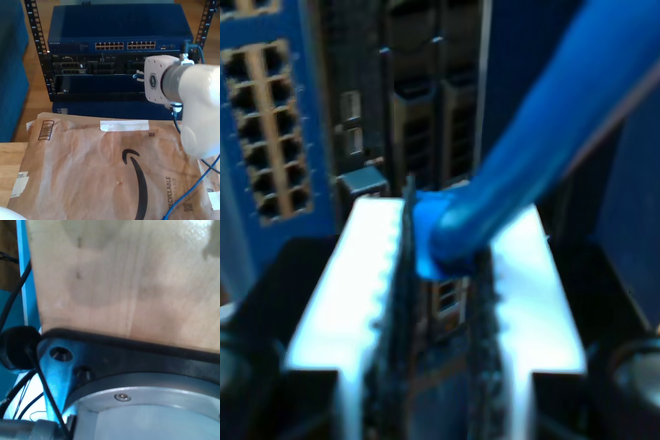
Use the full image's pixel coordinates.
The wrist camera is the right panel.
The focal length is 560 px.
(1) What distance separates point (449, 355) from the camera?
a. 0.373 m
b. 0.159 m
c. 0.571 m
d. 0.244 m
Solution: a.
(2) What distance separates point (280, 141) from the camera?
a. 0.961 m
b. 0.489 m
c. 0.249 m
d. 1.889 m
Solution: c.
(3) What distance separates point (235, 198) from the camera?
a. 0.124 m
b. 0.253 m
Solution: b.
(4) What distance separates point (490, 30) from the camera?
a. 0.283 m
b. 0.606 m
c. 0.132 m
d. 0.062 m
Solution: a.
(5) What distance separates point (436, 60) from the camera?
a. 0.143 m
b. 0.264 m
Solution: b.
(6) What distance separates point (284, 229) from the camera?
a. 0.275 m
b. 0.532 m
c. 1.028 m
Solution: a.
